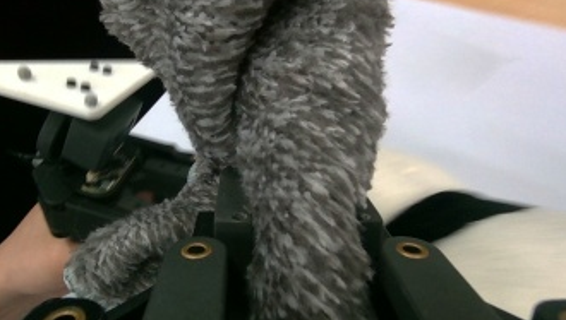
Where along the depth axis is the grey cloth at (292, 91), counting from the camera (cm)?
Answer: It's roughly 7.8 centimetres from the lens.
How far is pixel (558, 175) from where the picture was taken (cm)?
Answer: Somewhere near 26.0 centimetres.
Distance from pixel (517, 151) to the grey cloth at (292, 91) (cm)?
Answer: Approximately 25.8 centimetres.
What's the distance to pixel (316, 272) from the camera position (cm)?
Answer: Roughly 6.9 centimetres from the viewpoint.
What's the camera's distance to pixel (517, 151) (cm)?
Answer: Estimated at 27.7 centimetres.
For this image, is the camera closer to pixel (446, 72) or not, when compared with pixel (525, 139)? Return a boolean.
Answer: False
